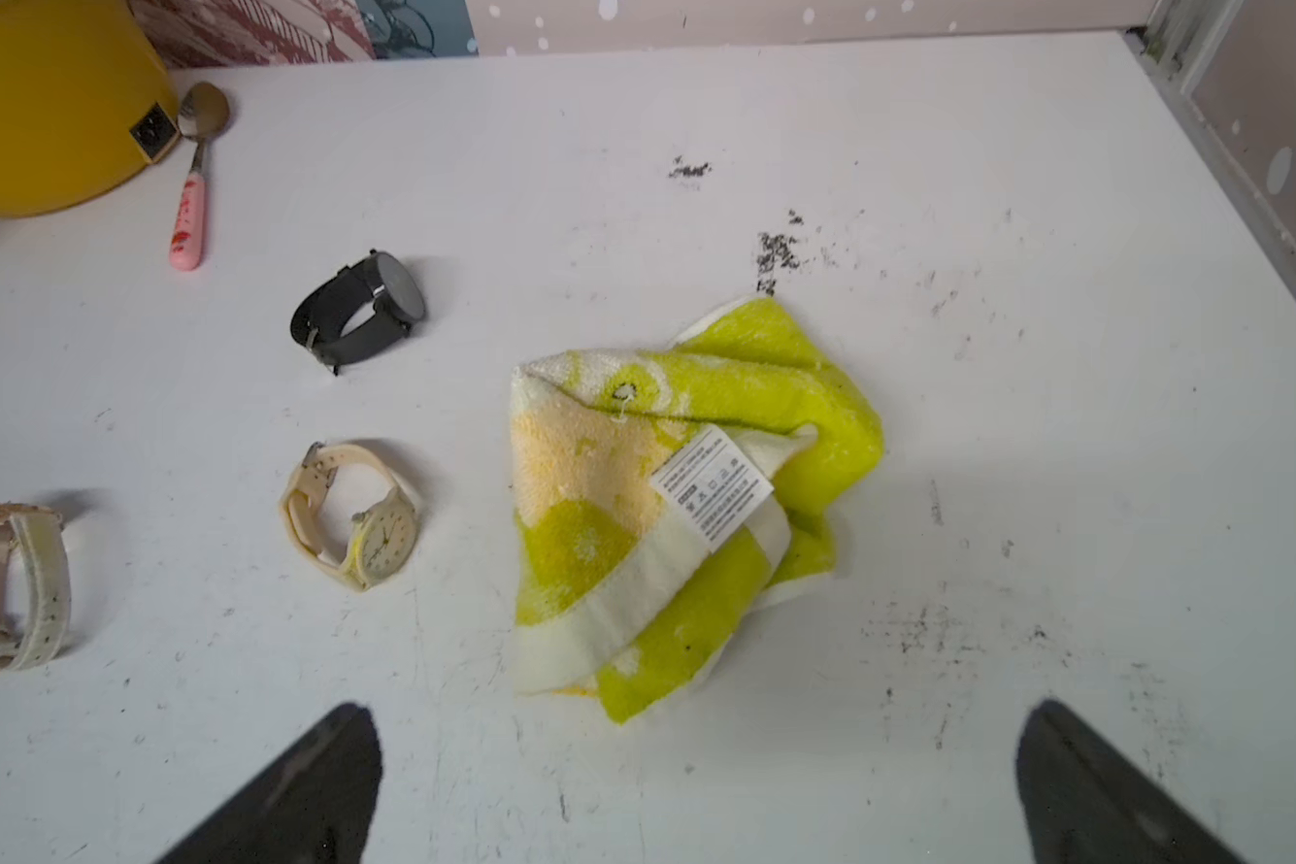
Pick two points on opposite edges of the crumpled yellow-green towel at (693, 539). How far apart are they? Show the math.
True size: about 10.6 cm
Edge pixels: (638, 351), (724, 645)
Size in pixels = sqrt((724 - 638)^2 + (645 - 351)^2) = 306 px
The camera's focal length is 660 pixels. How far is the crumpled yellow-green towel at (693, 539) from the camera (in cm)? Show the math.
Distance from the camera = focal length * true size / size in pixels = 660 * 10.6 / 306 = 22.9 cm
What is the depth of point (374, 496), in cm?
31.3
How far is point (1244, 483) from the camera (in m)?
0.301
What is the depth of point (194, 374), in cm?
35.7
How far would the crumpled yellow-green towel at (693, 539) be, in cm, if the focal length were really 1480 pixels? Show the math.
Distance from the camera = focal length * true size / size in pixels = 1480 * 10.6 / 306 = 51.3 cm
